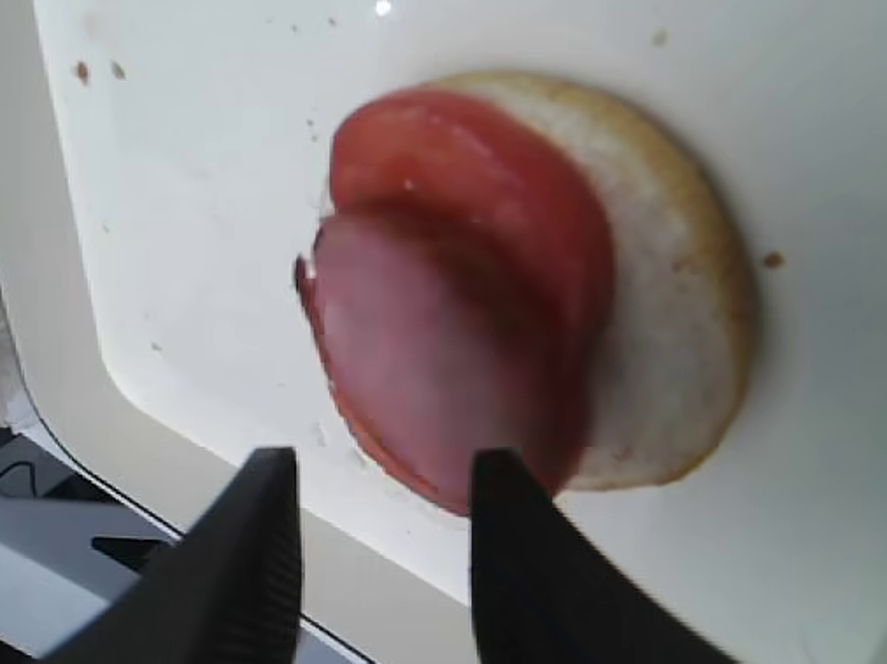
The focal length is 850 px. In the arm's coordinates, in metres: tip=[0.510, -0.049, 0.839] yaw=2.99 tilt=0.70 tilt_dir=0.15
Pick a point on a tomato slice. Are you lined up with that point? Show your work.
Tomato slice: pixel (439, 149)
Going straight down, the gripper lands at: (485, 363)
Error right in the picture ≈ -0.016 m
Error up in the picture ≈ 0.031 m
Picture right, in the arm's axes = (cos(yaw), sin(yaw)) = (cos(2.99), sin(2.99)) = (-0.989, 0.151)
Picture up, in the arm's axes = (-sin(yaw), cos(yaw)) = (-0.151, -0.989)
Move = error right × picture right + error up × picture up = -0.016 × (-0.989, 0.151) + 0.031 × (-0.151, -0.989) = (0.011, -0.033) m
Goal = tip + move = (0.510, -0.049) + (0.011, -0.033) = (0.521, -0.082) m
Length of the move = √(0.011² + (-0.033)²) = 0.035 m
Lined up (within 0.02 m)? 0.035 ≥ 0.02, so no
